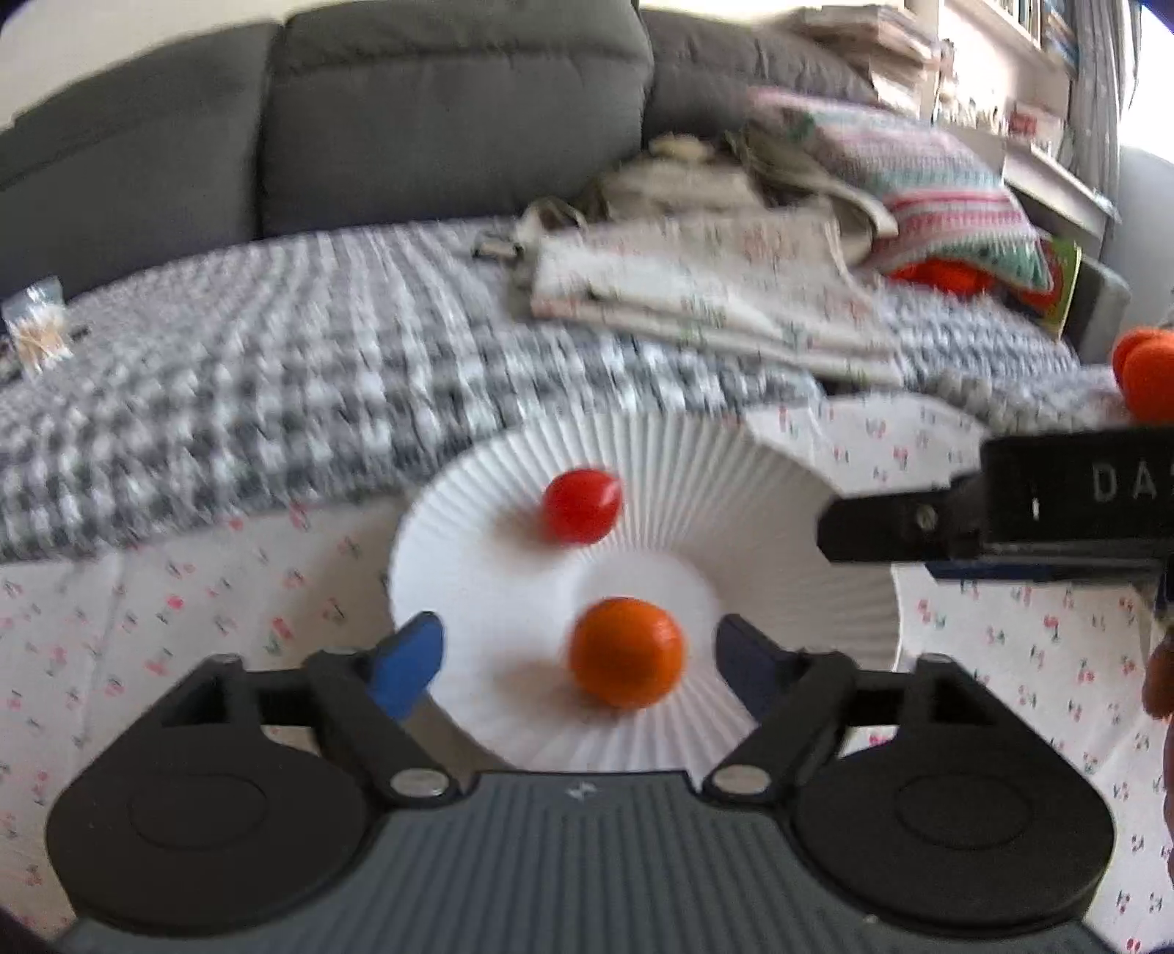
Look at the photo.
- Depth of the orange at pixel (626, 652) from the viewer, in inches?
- approximately 6.7 in
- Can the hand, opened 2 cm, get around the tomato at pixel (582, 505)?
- no
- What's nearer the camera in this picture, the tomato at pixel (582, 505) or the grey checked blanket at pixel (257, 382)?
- the tomato
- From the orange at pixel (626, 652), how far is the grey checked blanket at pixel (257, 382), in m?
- approximately 0.270 m
